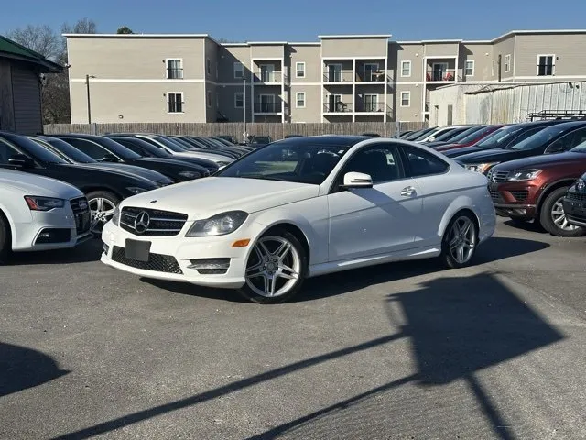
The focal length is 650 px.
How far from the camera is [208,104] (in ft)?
201

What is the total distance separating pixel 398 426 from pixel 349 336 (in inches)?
60.7

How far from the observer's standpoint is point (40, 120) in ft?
77.3

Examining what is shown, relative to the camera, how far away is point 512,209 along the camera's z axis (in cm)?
1048

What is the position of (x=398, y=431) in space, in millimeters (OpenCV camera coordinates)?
(579, 1155, 3541)

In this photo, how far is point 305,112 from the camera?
6631cm

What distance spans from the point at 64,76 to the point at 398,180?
73.1m

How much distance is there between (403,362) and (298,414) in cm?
112

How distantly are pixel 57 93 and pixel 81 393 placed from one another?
7389 cm

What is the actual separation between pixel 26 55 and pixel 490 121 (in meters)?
28.5

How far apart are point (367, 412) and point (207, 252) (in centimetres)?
239

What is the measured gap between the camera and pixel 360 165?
22.8ft

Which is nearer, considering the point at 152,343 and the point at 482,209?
the point at 152,343

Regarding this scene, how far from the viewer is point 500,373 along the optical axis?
4395 mm

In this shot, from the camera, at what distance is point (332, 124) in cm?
5853

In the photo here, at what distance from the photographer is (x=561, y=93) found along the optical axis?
33.8 m

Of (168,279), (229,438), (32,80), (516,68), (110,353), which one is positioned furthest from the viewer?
(516,68)

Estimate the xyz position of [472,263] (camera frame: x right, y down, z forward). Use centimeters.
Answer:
(226, 55, 816)

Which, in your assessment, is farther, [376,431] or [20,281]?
[20,281]

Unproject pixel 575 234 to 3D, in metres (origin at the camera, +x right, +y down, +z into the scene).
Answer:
(4.49, 0.23, 10.28)

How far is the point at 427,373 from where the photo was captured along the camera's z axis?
4375 millimetres

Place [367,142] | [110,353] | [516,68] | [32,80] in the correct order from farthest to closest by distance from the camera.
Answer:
[516,68], [32,80], [367,142], [110,353]

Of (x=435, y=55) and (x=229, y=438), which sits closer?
(x=229, y=438)
